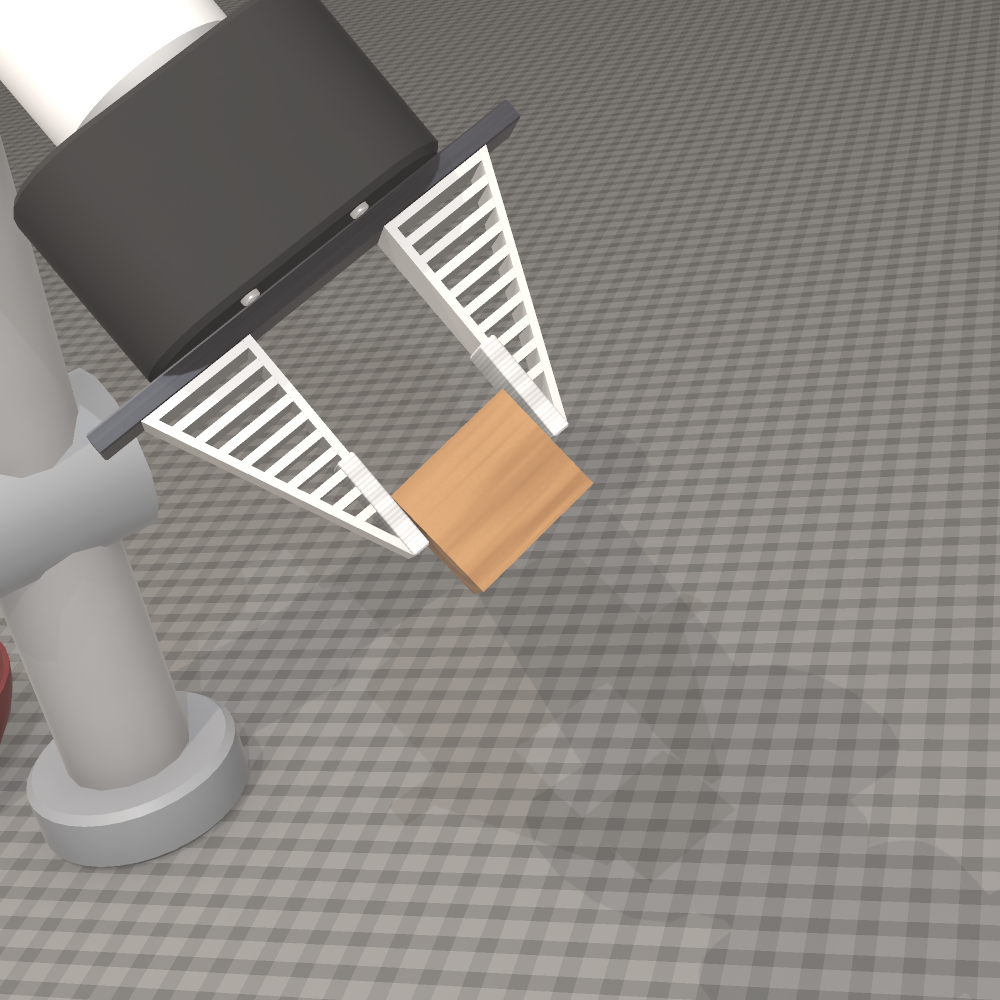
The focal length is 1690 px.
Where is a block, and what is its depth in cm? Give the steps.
Position in the image: (490, 492)
Endpoints: (431, 549), (548, 436)
Size in pixels = sqrt((548 - 431)**2 + (549 - 436)**2) = 163 px
True size ~ 4.1 cm
Distance = focal length * true size / size in pixels = 1690 * 4.1 / 163 = 42.5 cm
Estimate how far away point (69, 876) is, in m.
0.88
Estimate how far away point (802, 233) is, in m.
1.46
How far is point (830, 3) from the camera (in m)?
2.12
